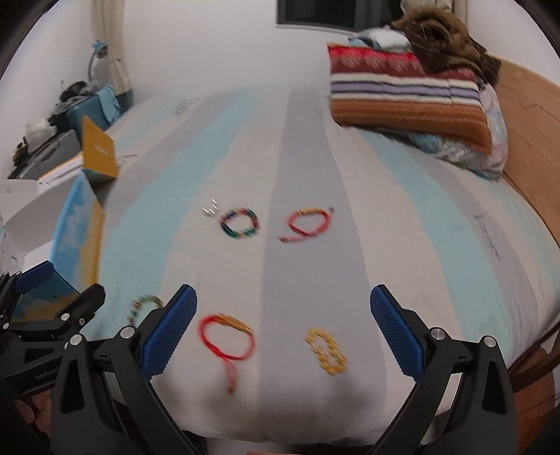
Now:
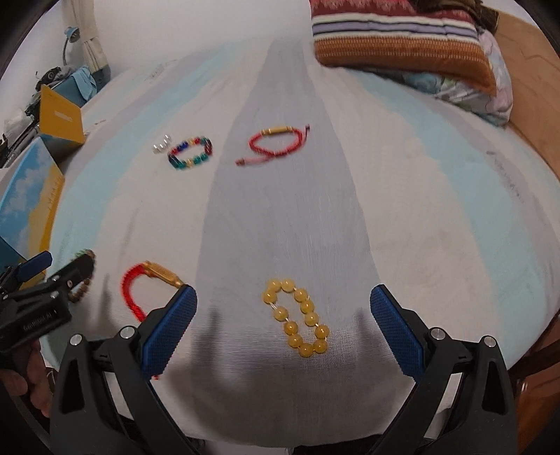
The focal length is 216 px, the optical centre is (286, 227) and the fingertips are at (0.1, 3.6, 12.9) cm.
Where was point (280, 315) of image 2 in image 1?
[316, 349]
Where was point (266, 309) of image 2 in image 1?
[307, 346]
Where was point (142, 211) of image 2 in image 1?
[206, 271]
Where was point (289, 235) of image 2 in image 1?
[321, 298]
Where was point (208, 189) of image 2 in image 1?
[261, 261]
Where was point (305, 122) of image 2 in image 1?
[328, 202]
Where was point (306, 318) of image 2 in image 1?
[332, 351]
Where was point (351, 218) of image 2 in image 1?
[361, 287]
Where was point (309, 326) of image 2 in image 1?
[334, 356]
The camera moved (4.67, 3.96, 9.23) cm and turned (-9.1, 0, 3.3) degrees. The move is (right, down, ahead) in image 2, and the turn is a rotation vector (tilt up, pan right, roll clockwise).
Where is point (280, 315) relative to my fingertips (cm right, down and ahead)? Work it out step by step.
In image 1: (316, 349)
Lens distortion: too large to triangulate
Estimated depth ≈ 14.4 cm
Right of the camera ≈ -0.4 cm
Down from the camera ≈ 6.2 cm
Offset = (right, down, depth) − fingertips = (-0.4, 6.2, 14.4) − (0.1, 3.6, 12.9) = (-0.5, 2.6, 1.5) cm
Between the fingers? no
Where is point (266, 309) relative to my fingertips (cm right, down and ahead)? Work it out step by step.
In image 1: (307, 346)
Lens distortion: too large to triangulate
Estimated depth ≈ 14.7 cm
Right of the camera ≈ -1.4 cm
Down from the camera ≈ 5.9 cm
Offset = (right, down, depth) − fingertips = (-1.4, 5.9, 14.7) − (0.1, 3.6, 12.9) = (-1.5, 2.3, 1.8) cm
Between the fingers? no
